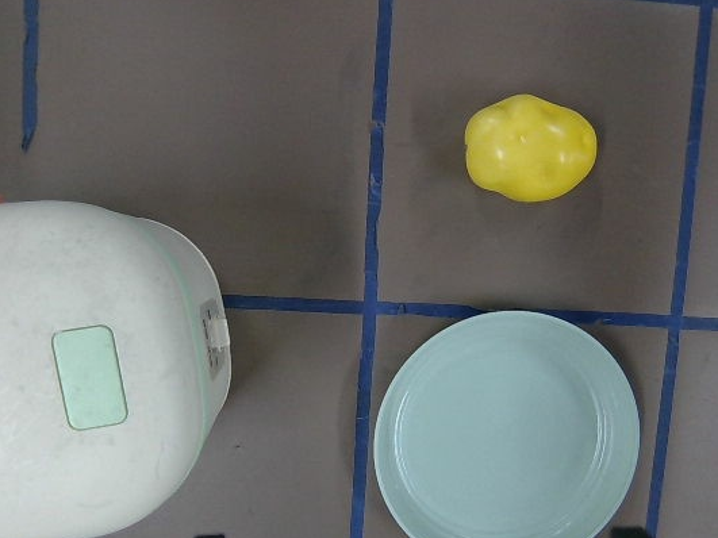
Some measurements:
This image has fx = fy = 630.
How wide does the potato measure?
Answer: Roughly 91 mm
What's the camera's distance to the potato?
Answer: Roughly 418 mm
